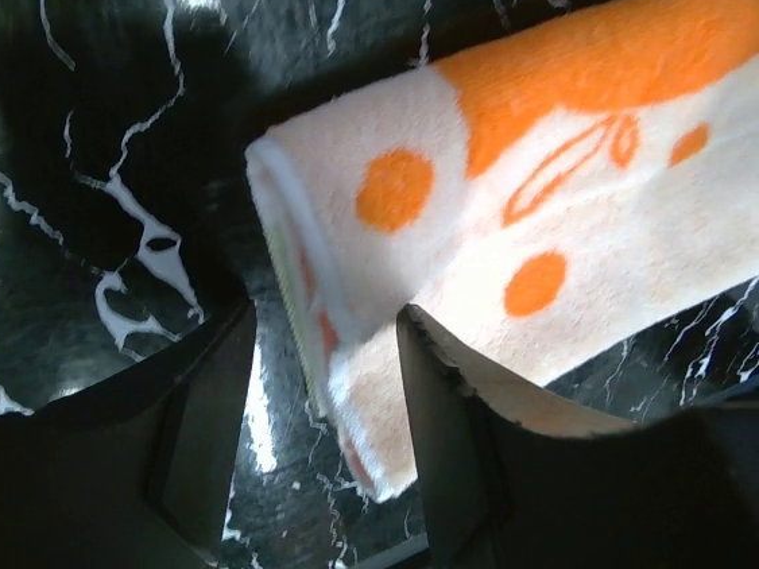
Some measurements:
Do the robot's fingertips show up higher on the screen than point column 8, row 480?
Yes.

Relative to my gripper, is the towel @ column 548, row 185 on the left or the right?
I'd say right.

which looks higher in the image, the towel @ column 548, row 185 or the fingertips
The towel @ column 548, row 185 is higher in the image.

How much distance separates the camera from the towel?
Close to 14.8cm.

